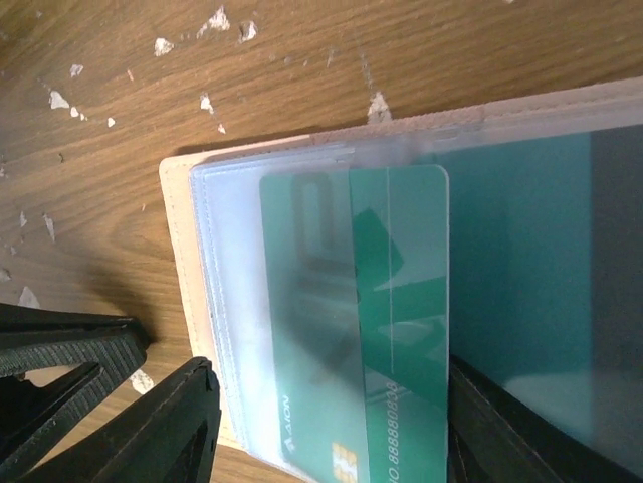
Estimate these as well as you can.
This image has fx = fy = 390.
left-right and up-down from the gripper axis to the teal credit card at 398,333: Right 1.6 centimeters, up 1.7 centimeters.
